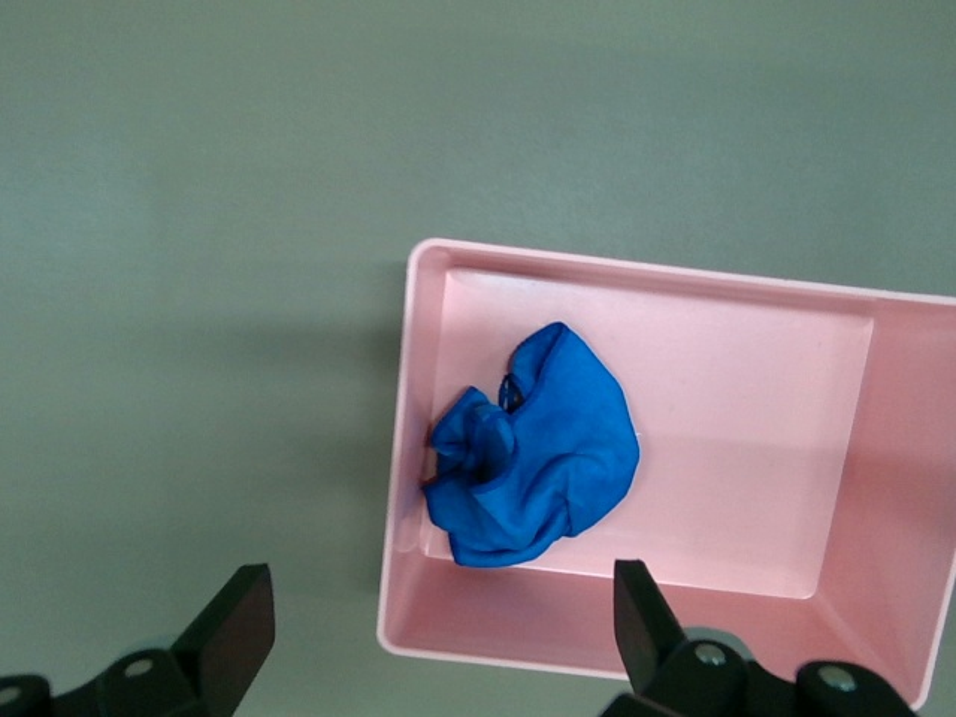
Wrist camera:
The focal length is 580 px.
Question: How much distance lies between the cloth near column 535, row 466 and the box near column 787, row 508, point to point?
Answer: 19.5 cm

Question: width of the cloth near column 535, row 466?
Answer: 16.0 cm

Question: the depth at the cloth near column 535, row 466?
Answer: 39.3 cm

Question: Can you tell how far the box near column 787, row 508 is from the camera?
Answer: 42.2 cm

